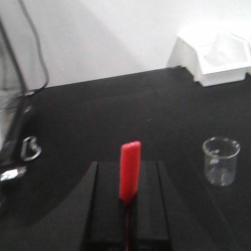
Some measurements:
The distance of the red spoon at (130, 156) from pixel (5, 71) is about 0.715 meters.
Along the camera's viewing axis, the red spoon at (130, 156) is 0.084 meters out.
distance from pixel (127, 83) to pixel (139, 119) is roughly 0.238 meters
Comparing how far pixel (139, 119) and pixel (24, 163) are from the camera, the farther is pixel (139, 119).
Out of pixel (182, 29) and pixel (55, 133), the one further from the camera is pixel (182, 29).
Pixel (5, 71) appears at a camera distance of 0.700 meters.
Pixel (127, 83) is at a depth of 0.884 meters.
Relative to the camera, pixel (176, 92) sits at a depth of 0.782 meters.
